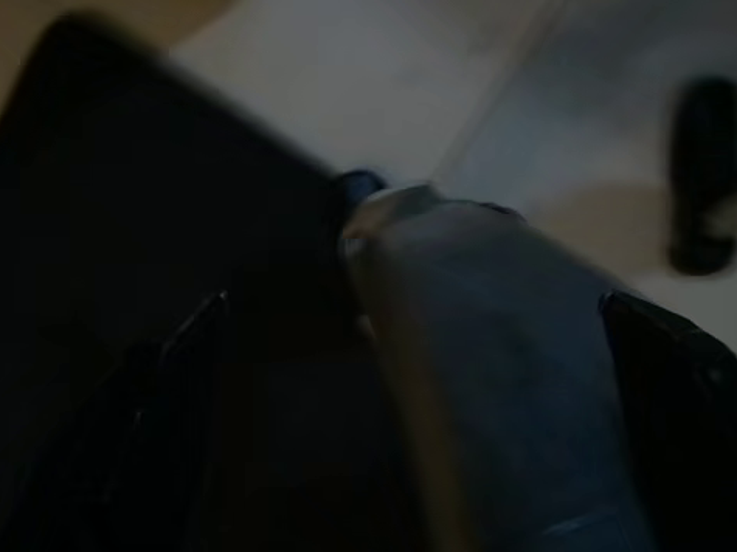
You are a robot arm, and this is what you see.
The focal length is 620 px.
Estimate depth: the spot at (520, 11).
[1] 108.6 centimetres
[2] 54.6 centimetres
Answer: [2] 54.6 centimetres
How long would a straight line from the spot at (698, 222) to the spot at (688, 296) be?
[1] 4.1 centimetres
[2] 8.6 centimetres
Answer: [2] 8.6 centimetres
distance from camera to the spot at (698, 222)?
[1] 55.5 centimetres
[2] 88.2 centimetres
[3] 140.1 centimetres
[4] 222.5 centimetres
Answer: [1] 55.5 centimetres
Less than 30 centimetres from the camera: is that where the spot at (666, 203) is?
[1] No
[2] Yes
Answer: [1] No
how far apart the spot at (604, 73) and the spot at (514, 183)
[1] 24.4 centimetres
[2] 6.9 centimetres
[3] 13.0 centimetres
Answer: [3] 13.0 centimetres
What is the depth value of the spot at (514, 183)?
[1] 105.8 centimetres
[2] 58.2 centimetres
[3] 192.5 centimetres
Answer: [2] 58.2 centimetres
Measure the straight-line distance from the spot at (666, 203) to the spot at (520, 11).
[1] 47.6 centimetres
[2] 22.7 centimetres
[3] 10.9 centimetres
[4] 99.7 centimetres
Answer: [2] 22.7 centimetres
